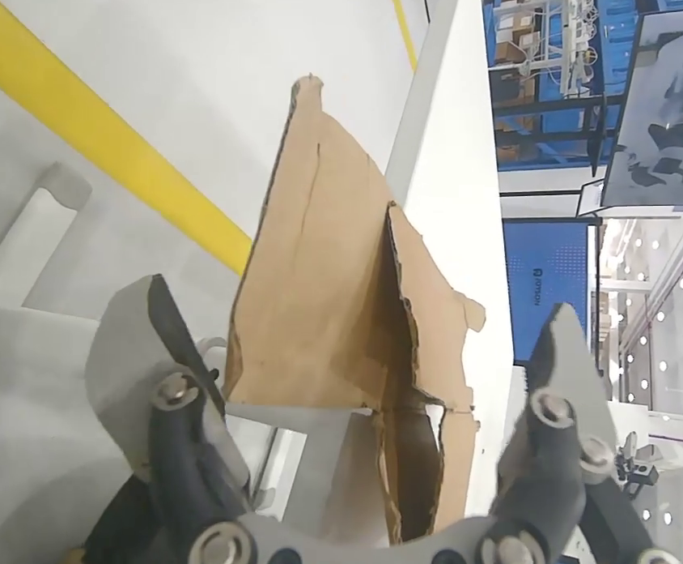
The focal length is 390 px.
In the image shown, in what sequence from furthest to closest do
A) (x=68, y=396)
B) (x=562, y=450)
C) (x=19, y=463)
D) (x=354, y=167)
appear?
(x=68, y=396) → (x=19, y=463) → (x=354, y=167) → (x=562, y=450)

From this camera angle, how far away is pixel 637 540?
64 millimetres

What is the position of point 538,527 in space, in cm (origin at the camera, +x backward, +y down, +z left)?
(-6.2, 4.2, -3.4)

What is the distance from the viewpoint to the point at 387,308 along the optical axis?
0.130 m

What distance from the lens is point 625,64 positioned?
8.663 ft

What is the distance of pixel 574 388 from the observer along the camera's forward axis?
0.295 ft

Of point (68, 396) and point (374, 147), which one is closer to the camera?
point (68, 396)

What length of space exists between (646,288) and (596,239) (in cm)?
265.4

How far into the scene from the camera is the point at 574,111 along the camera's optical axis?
7.884ft

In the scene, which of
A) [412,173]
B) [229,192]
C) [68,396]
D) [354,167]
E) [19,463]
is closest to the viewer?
[354,167]

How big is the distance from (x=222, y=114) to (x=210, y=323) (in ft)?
1.506

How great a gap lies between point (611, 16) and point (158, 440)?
4221 mm

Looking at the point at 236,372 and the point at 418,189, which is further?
the point at 418,189

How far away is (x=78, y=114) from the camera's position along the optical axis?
24.34 inches

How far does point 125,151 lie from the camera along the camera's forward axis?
687 millimetres

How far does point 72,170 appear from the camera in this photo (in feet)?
1.994

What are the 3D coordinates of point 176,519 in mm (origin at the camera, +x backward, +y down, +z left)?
(-67, 41, 29)

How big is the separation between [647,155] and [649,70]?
60.7cm

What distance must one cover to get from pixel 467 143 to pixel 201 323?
70.2 centimetres

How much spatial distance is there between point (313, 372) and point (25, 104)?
685 mm

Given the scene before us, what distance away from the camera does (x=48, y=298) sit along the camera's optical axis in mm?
582

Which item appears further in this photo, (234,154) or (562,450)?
(234,154)

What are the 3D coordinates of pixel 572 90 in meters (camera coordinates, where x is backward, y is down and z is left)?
(-2.421, -1.261, -1.513)
